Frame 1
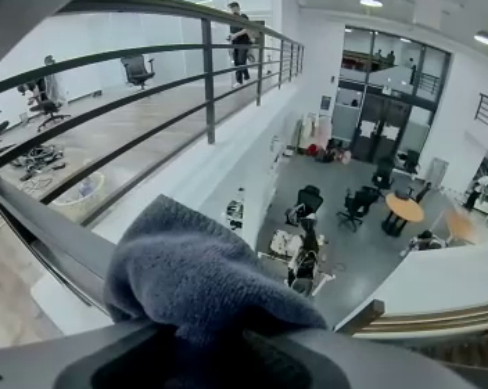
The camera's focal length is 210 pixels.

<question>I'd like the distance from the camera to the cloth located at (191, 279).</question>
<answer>Around 0.08m.</answer>
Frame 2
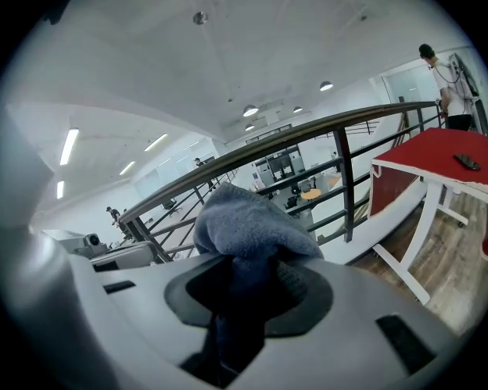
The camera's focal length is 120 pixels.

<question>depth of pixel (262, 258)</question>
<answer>Around 0.09m.</answer>
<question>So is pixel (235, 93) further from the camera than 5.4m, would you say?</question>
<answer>No.</answer>
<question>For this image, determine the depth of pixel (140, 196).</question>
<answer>Around 5.85m.</answer>
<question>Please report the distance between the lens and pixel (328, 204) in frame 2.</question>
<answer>Around 2.33m.</answer>
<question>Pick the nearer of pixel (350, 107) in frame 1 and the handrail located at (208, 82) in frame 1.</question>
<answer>The handrail located at (208, 82) in frame 1.</answer>
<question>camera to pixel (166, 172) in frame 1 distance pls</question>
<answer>Around 1.28m.</answer>
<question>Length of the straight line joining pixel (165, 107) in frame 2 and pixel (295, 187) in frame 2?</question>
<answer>Around 7.37m.</answer>
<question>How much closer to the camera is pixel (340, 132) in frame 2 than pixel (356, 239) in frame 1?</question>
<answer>4.39m.</answer>
